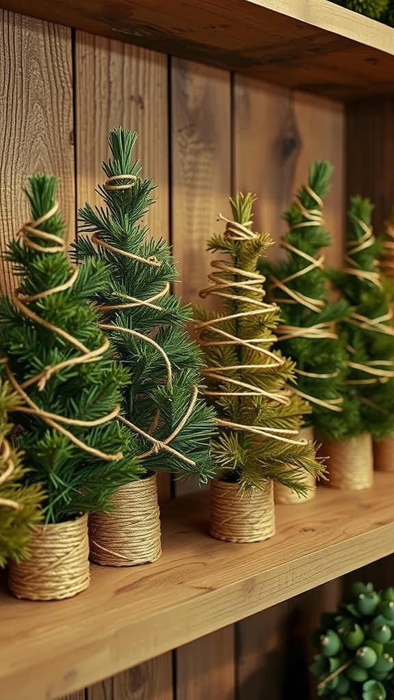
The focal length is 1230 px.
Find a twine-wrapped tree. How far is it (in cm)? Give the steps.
Position in the image: (145, 333)
Edge pixels: (117, 131), (135, 561)
Span in the image = sqrt((135 - 117)^2 + (561 - 131)^2) = 430 px
Actual span: about 30.3 cm
Depth = focal length * actual span / span in the image = 1230 * 30.3 / 430 = 86.7 cm
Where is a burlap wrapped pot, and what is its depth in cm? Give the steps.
Position in the image: (53, 562)
Edge pixels: (23, 598), (87, 517)
Span in the image = sqrt((87 - 23)^2 + (598 - 517)^2) = 103 px
Actual span: about 6.8 cm
Depth = focal length * actual span / span in the image = 1230 * 6.8 / 103 = 81.2 cm
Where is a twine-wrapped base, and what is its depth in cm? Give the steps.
Position in the image: (128, 527)
Edge pixels: (108, 565), (155, 474)
Span in the image = sqrt((155 - 108)^2 + (565 - 474)^2) = 102 px
Actual span: about 7.2 cm
Depth = focal length * actual span / span in the image = 1230 * 7.2 / 102 = 86.8 cm
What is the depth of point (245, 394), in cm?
90.3
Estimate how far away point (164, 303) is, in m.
0.874
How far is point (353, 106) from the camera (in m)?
1.267
